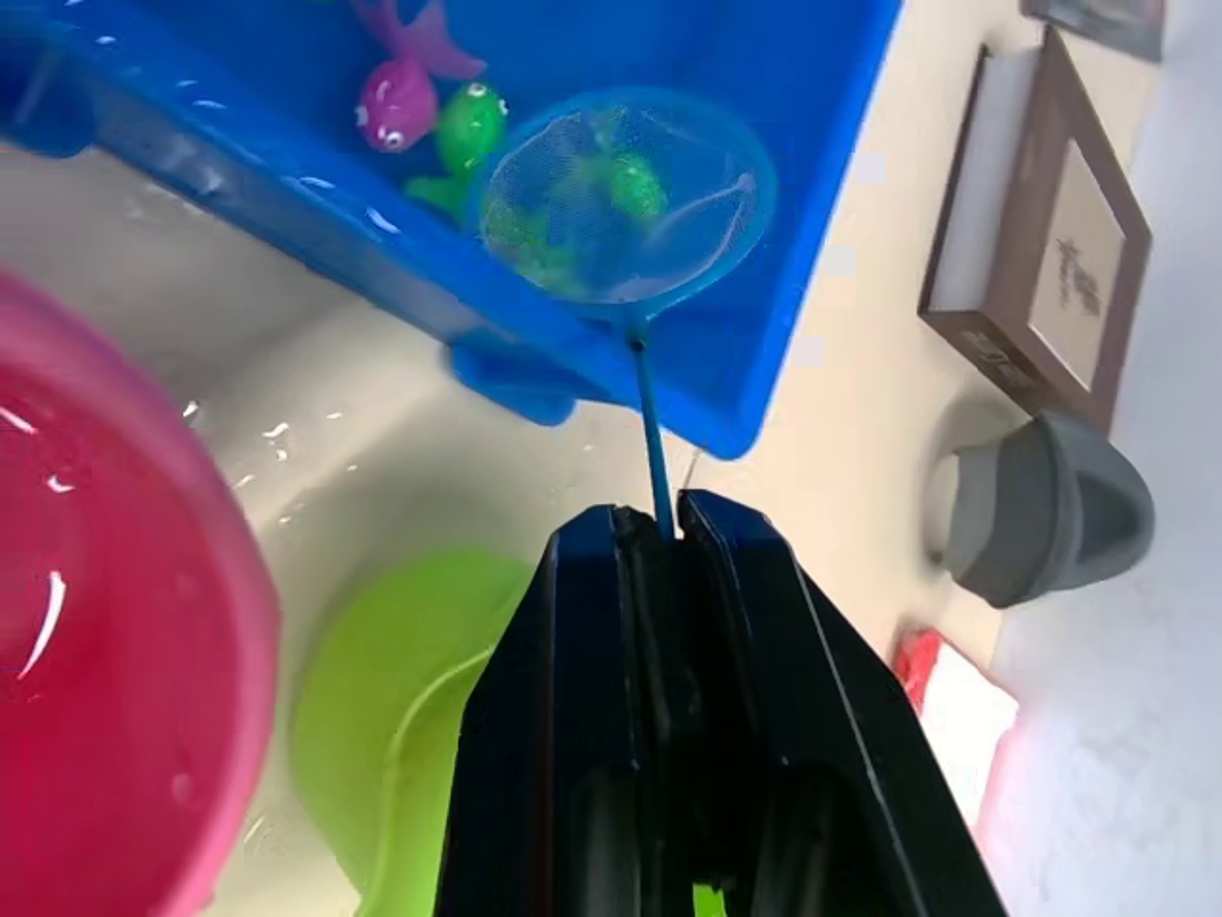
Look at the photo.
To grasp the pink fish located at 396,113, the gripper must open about 22mm.
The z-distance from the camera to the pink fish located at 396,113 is 190mm.
